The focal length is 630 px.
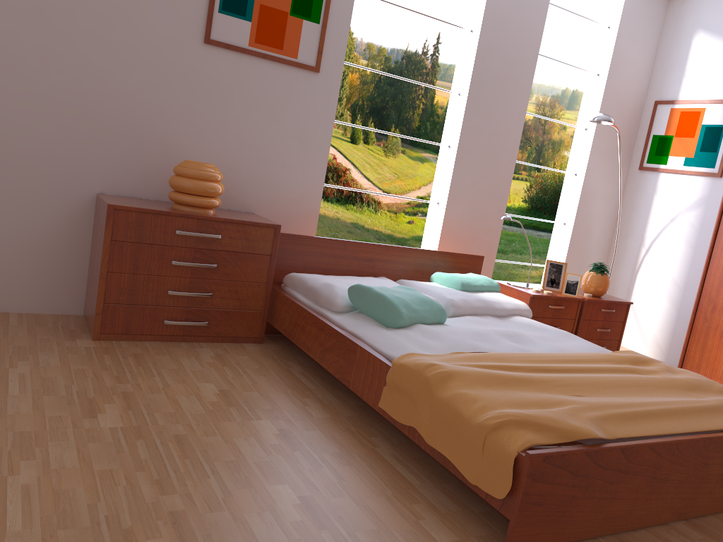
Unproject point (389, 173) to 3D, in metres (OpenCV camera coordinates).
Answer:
(0.27, -0.96, 6.14)

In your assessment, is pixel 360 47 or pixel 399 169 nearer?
pixel 360 47

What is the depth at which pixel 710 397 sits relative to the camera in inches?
95.7

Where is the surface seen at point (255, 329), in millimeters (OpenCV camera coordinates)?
(-536, 299, 3179)

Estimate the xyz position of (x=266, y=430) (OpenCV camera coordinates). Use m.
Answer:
(-0.33, 0.56, 2.20)

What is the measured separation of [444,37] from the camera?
19.8 ft

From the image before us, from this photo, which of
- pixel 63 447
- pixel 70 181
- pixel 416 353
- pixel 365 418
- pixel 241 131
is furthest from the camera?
pixel 241 131

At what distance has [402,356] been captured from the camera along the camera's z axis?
225cm

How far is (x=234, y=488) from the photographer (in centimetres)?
179

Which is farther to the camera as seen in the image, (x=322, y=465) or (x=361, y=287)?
(x=361, y=287)

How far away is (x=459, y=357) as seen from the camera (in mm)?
2335

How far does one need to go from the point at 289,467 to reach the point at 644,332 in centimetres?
352

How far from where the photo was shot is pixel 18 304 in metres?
3.00

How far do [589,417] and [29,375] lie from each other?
6.44ft

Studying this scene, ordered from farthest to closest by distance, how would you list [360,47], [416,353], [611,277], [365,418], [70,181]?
[360,47] → [611,277] → [70,181] → [365,418] → [416,353]

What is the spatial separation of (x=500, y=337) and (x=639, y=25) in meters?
3.01

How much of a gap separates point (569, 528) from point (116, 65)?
2.73 metres

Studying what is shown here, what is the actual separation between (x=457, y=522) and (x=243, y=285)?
168 centimetres

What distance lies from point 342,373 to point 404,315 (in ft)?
1.22

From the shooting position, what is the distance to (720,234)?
3.72 m

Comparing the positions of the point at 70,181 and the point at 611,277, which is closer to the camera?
the point at 70,181

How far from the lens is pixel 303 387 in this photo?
2686mm

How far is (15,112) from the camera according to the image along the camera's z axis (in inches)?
111
